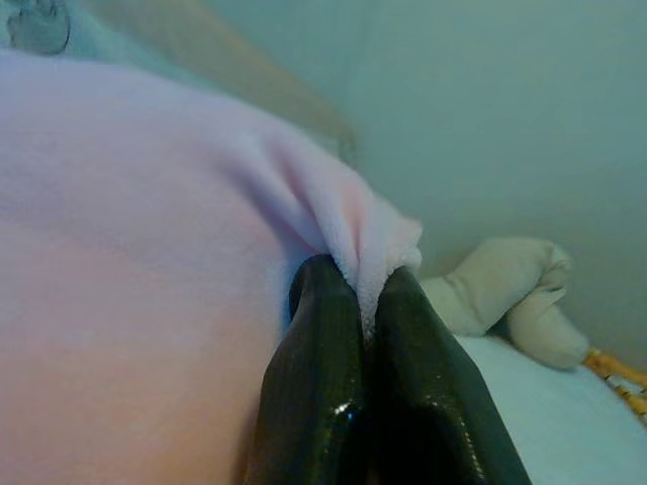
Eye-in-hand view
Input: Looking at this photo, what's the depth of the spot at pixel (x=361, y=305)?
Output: About 75 millimetres from the camera.
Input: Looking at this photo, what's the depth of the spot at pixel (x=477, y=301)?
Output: About 945 millimetres from the camera.
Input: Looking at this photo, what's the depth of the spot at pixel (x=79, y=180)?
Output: About 95 millimetres from the camera.
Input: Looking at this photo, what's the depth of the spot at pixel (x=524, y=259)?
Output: About 950 millimetres from the camera.
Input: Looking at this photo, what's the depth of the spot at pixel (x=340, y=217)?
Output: About 92 millimetres from the camera.
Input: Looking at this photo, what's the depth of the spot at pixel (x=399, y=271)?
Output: About 83 millimetres from the camera.
